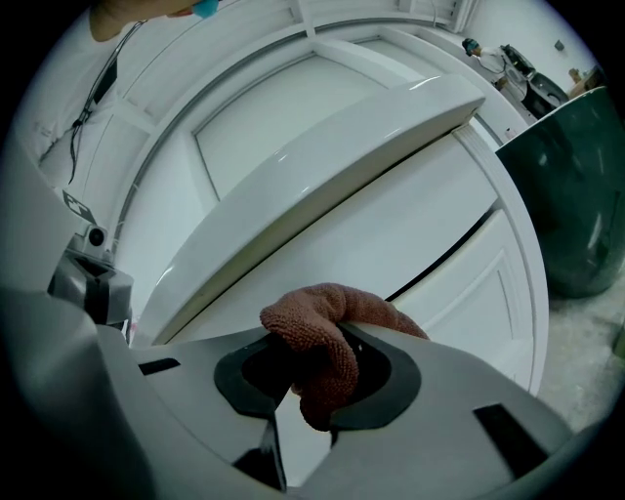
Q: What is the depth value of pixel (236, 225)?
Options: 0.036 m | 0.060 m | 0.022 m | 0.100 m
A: 0.100 m
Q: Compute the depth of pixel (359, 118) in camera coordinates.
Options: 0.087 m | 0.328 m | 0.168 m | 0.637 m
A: 0.087 m
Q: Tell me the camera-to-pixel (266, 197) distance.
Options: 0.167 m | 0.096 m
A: 0.096 m
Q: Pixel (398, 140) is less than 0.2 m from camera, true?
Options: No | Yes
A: Yes
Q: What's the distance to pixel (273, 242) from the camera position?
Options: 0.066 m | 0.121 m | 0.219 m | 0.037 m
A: 0.121 m
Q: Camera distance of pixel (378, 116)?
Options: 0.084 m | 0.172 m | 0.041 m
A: 0.084 m
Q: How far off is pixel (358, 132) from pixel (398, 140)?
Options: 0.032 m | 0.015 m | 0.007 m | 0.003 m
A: 0.032 m
